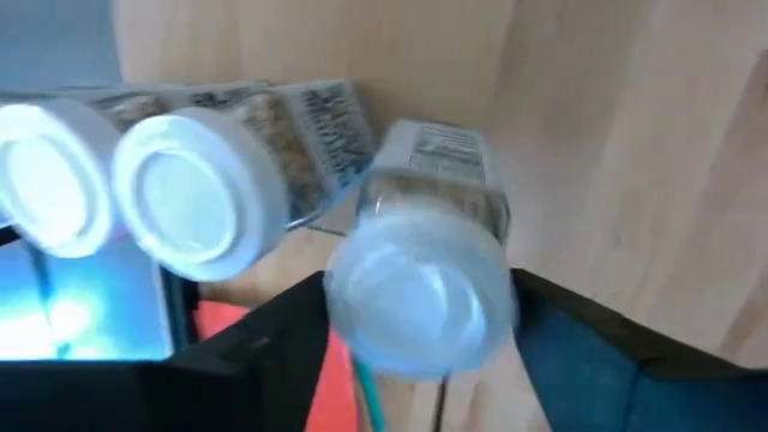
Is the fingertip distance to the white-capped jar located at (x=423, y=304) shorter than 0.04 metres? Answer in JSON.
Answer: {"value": true}
